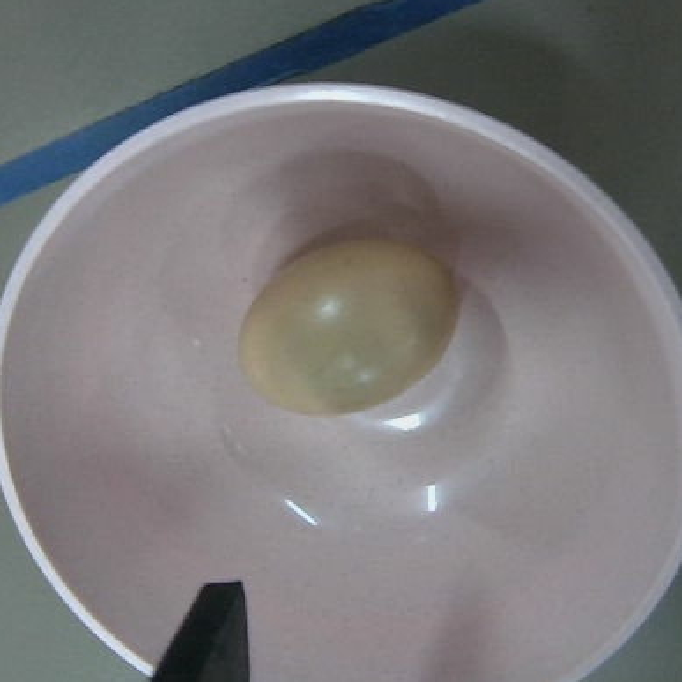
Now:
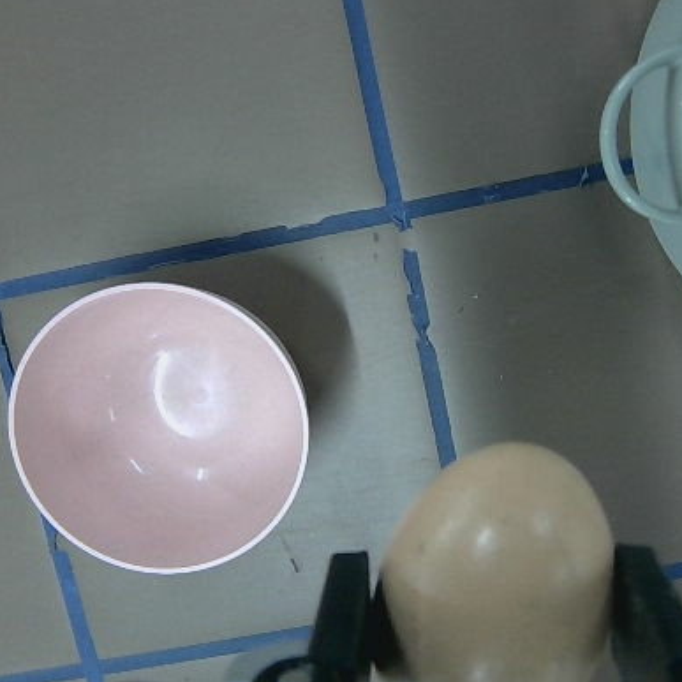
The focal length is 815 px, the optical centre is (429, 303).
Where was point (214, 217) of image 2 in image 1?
out of view
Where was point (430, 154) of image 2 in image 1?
out of view
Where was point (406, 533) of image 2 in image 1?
moved
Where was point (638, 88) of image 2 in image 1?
out of view
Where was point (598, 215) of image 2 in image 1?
out of view
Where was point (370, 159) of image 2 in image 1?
out of view
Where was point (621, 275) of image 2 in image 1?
out of view
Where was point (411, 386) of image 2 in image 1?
out of view
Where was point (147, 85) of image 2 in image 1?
out of view
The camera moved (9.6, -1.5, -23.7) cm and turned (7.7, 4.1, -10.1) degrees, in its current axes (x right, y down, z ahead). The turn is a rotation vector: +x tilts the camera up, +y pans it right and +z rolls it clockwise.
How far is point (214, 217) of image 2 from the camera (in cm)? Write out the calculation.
Same point in image 1: out of view, so can't triangulate
Depth by eye ≈ 45.2 cm
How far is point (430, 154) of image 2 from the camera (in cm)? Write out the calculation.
Same point in image 1: out of view, so can't triangulate
Depth by eye ≈ 44.4 cm
